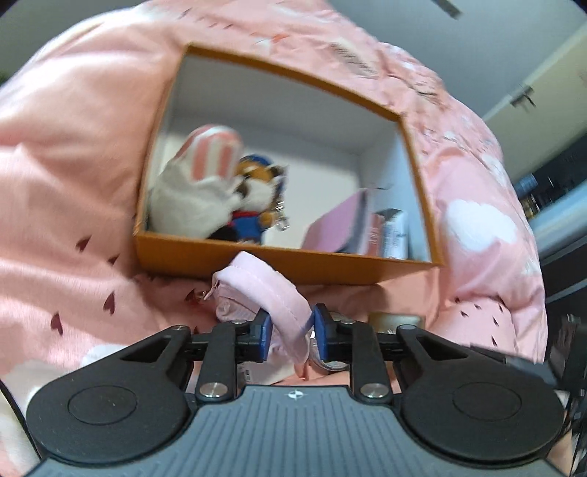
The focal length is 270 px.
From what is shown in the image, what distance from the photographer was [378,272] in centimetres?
28.2

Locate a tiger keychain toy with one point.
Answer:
(257,206)

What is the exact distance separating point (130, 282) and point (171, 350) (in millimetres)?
131

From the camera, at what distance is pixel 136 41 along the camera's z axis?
201mm

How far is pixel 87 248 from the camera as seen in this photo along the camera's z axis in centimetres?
15.9

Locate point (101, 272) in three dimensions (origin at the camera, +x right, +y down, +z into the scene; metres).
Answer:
(-0.135, 0.018, 0.156)

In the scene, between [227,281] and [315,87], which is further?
[315,87]

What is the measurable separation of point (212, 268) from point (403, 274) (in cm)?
21.5

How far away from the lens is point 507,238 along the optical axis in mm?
358

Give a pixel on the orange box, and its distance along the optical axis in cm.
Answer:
(294, 262), 21.9 cm

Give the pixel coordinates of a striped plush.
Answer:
[198,191]

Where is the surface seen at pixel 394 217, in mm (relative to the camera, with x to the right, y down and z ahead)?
(109, -32, 289)

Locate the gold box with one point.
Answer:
(396,319)

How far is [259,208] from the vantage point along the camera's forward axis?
259 mm

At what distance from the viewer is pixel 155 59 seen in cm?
21.3

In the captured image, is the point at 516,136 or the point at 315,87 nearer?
the point at 315,87

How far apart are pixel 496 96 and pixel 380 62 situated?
175.4cm

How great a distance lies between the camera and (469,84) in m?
1.583

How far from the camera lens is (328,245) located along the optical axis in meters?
0.269

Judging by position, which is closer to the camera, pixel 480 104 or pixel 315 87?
pixel 315 87

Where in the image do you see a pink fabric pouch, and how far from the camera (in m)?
(264, 290), 0.133 m

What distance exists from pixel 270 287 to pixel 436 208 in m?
0.440
